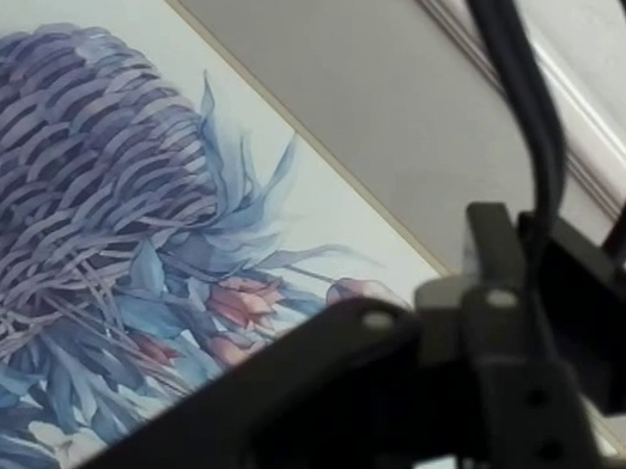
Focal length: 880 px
i need the depth for the point at (395,320)

Relative to the camera, the point at (395,320) sits at a depth of 0.119 metres.

From this vantage point, how far off is the point at (488,186)?

From the look of it, the point at (488,186) is 0.434 metres from the camera.

camera distance: the point at (492,419) less than the point at (480,311)?

yes

What is the distance between the camera and the point at (108,71)?

The picture puts the point at (108,71) at a depth of 0.438 metres.

The point at (123,377) is how far from the camera?

The estimated depth of the point at (123,377) from the camera is 0.569 metres.

Let me check the distance from the point at (488,186) to the point at (123,377).

The point at (488,186) and the point at (123,377) are 0.271 metres apart.

how far apart the point at (439,219) and the point at (395,320)

The real-world distance between the point at (439,219) and the point at (395,320) is approximately 0.337 metres.

